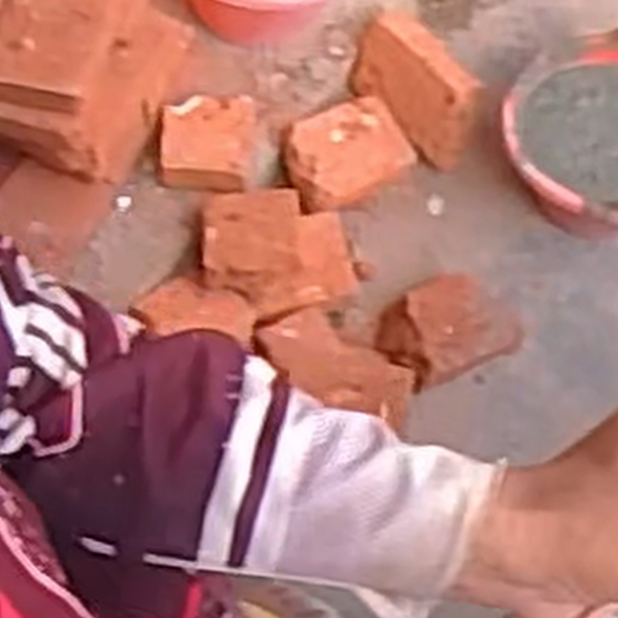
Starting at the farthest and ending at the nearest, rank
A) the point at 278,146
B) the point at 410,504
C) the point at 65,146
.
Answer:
the point at 278,146
the point at 65,146
the point at 410,504

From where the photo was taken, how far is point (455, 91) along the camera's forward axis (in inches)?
66.07

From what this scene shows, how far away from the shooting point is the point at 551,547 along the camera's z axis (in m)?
0.474

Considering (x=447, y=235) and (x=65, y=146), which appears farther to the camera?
(x=447, y=235)

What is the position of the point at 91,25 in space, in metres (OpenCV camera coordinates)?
(-0.224, -0.292, 1.405)

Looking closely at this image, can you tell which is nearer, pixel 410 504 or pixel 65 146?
pixel 410 504

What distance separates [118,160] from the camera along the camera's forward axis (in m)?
1.601

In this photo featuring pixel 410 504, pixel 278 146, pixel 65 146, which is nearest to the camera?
pixel 410 504

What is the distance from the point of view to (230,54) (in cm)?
167.2

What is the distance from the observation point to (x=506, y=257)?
170.0 centimetres

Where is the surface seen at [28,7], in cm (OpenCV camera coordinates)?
(-28.9, -31.1, 141.1)

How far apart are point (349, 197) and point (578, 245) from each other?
11.59 inches

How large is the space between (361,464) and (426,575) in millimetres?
46

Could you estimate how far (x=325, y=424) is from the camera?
49.7 centimetres

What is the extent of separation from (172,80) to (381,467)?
3.833ft

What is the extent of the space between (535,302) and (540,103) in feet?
0.791

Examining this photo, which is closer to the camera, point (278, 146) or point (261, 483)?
point (261, 483)

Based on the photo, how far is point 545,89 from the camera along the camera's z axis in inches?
62.87

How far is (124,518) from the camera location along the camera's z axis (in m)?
0.507

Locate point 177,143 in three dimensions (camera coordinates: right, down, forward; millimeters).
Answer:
(-152, -193, 1592)

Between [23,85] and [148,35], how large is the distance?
8.50 inches

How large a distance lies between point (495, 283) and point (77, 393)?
47.48 inches

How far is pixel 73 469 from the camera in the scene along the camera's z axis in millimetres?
497
